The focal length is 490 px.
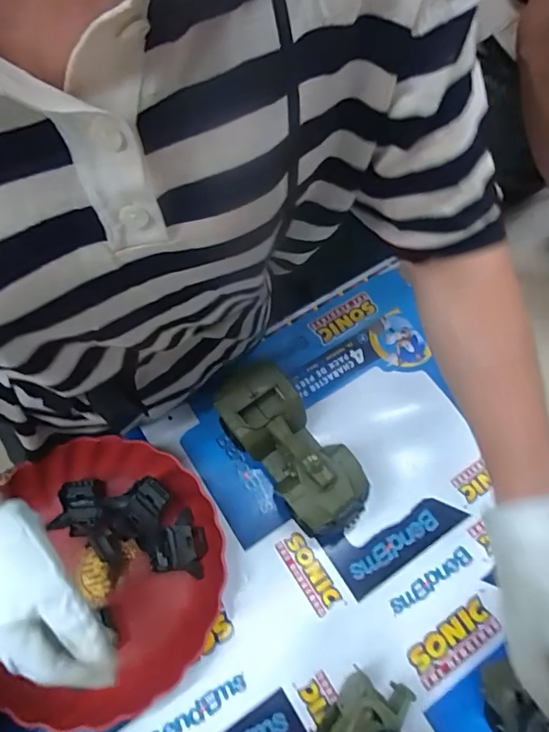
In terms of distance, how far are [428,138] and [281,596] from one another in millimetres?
427

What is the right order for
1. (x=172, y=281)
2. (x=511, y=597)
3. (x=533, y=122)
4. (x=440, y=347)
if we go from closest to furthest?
1. (x=172, y=281)
2. (x=511, y=597)
3. (x=440, y=347)
4. (x=533, y=122)

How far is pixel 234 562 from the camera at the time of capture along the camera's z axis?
506mm

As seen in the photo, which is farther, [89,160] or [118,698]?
[118,698]

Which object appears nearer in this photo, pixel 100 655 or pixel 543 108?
pixel 100 655

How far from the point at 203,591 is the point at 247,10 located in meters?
0.47

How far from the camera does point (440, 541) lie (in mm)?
520

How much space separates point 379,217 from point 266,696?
43.6 cm

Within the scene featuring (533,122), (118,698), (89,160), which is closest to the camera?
(89,160)

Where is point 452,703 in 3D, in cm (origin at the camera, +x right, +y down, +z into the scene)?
(16.7, 31.8, 46.5)

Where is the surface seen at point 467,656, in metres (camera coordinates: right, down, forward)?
(0.186, 0.280, 0.477)

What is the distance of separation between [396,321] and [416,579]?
11.66 inches

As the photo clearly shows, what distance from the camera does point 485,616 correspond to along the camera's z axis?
48.8 cm

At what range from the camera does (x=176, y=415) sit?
56.5 centimetres

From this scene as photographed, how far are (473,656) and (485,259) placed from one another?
38.2cm

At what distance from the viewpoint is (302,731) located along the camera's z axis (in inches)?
17.71

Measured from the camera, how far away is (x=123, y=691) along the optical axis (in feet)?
1.40

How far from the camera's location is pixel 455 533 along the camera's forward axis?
0.52 m

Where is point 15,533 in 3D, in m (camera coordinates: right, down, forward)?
(-0.178, 0.115, 0.339)

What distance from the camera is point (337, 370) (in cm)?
59.3

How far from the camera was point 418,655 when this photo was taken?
0.48 meters

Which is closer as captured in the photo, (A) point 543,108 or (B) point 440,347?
(B) point 440,347

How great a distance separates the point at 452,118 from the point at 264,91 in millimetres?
121
